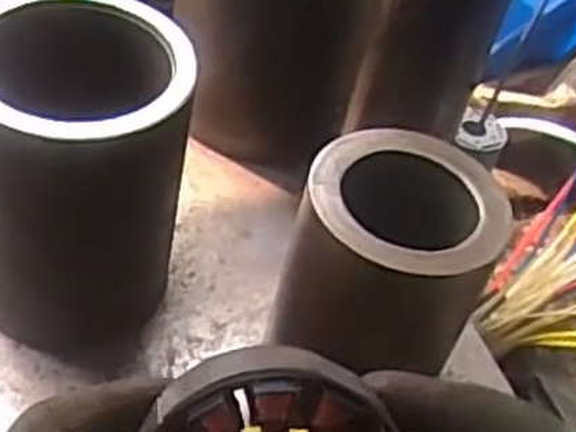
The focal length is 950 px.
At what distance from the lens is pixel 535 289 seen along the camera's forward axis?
2.090ft

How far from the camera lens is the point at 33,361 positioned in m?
0.480

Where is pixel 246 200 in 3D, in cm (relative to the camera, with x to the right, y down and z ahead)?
(-2.6, -1.0, 59.4)

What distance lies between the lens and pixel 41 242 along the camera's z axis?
0.443 metres

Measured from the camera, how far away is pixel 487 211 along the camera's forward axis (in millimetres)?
425

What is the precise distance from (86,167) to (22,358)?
12.8cm

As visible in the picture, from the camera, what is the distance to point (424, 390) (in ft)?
1.047

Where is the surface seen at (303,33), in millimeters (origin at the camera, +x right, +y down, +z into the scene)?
(8, -111, 580)

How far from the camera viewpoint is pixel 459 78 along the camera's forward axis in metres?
0.500

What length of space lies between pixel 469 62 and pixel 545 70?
1.090 feet

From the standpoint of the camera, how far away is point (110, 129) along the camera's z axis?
1.300 ft

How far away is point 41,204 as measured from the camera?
1.396ft

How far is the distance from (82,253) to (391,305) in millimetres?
149

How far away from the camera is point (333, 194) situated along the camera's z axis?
1.355 feet

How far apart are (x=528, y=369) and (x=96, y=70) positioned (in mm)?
375

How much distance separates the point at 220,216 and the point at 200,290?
0.062 meters

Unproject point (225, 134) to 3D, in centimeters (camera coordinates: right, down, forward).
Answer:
(-4.1, -5.3, 61.0)
